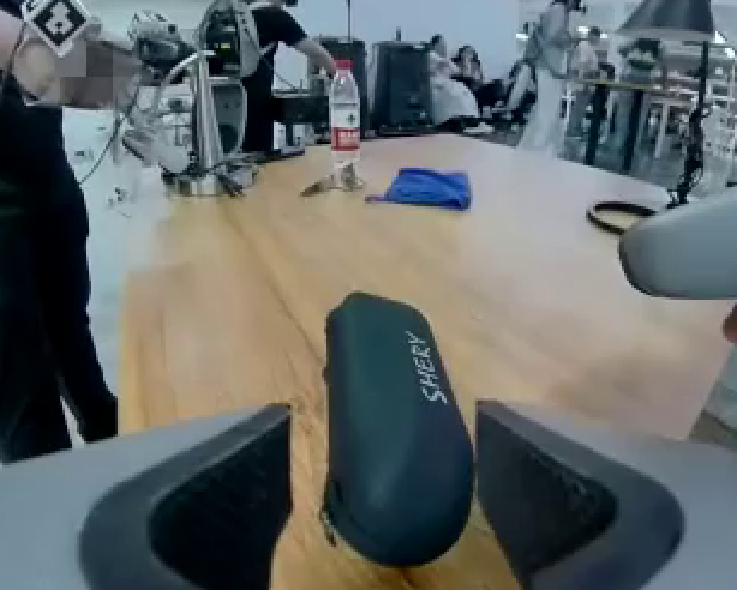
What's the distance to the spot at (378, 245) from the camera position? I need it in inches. about 17.1 inches
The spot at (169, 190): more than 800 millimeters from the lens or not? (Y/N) N
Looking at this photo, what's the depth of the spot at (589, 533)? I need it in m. about 0.054 meters
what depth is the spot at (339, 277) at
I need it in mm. about 374 millimeters
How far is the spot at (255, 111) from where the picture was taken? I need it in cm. about 173.3 centimeters
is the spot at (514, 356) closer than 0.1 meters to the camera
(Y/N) N
